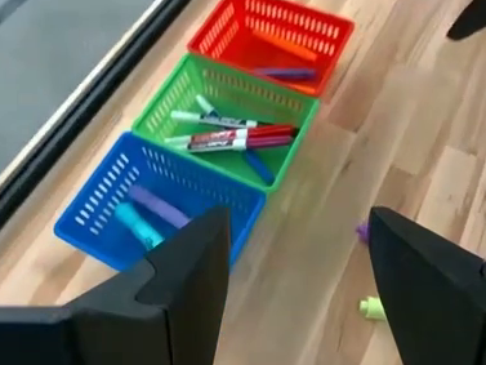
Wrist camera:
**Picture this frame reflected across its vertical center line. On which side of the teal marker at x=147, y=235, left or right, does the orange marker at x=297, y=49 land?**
left

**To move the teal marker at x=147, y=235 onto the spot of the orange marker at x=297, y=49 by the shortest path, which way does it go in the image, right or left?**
right

